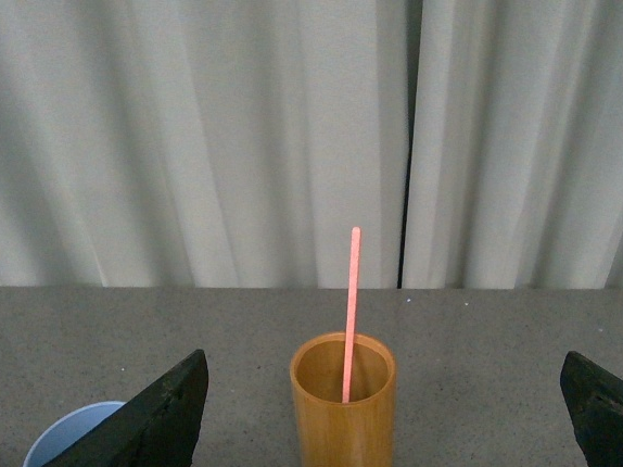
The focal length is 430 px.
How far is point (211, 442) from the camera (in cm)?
41.8
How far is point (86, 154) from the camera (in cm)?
56.2
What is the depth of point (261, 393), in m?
0.473
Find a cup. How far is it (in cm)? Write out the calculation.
Position in the image: (345, 439)
Endpoints: (296, 421), (393, 421)
Span in pixels = 393 - 296 = 97 px
True span ≈ 7.2 cm
Distance from the camera = focal length · true span / span in pixels = 430 · 7.2 / 97 = 31.9 cm
